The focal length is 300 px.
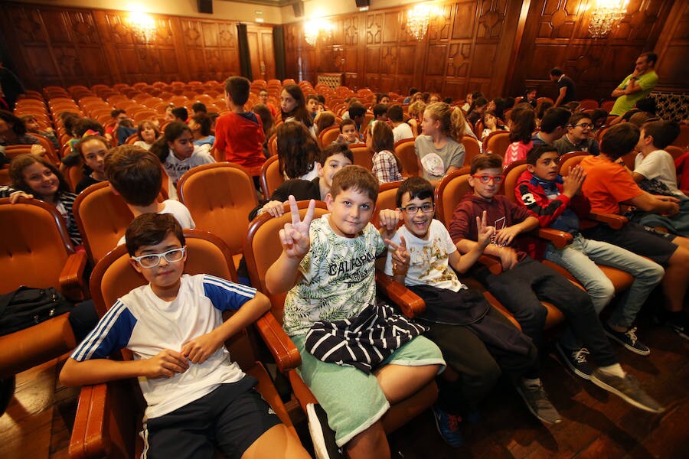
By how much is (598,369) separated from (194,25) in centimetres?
1676

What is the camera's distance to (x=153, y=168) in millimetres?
1491

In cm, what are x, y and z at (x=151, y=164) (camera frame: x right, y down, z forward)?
(-95, -32, 149)

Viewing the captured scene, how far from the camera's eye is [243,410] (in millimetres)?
1151

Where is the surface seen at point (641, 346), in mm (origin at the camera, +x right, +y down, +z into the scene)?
(2057, 810, 2096)

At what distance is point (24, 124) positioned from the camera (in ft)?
12.0

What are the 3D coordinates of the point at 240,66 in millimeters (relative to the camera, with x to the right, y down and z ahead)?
(-5059, -7876, 14633)

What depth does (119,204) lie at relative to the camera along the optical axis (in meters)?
1.94

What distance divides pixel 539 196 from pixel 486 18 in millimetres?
8723

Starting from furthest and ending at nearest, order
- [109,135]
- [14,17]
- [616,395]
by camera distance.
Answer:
[14,17], [109,135], [616,395]

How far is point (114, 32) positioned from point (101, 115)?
849 centimetres

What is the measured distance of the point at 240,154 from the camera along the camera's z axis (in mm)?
3256

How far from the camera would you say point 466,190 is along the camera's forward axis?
222cm

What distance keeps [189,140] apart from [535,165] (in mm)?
2873

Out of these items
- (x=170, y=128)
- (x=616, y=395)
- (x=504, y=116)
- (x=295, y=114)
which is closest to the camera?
(x=616, y=395)

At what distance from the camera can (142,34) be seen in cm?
1198

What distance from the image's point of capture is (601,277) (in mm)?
1903

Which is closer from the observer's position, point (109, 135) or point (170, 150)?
point (170, 150)

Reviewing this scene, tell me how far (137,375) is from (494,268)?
190cm

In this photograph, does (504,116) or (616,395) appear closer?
(616,395)

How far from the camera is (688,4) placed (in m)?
6.02

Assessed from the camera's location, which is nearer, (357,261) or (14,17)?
(357,261)

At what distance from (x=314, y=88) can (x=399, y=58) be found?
3.81 meters
